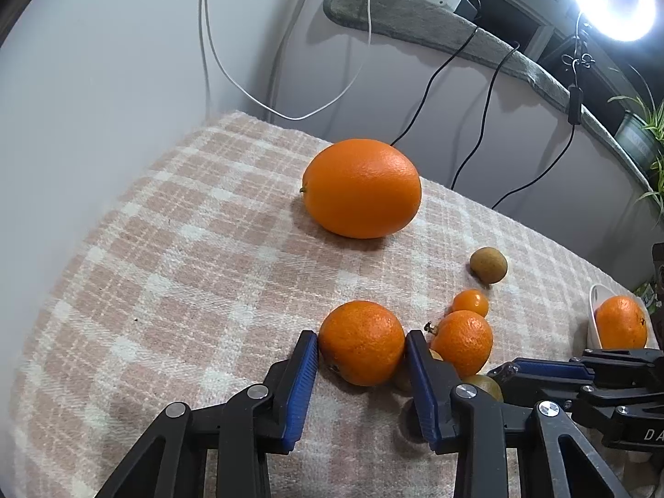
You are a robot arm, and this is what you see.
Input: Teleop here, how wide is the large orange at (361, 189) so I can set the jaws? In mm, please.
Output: My estimate is 73 millimetres.
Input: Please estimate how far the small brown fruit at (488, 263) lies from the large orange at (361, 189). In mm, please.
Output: Close to 112 millimetres.
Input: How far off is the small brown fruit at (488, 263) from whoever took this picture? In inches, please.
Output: It's about 7.7 inches away.
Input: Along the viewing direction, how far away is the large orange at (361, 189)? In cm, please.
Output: That's 15.2 centimetres.
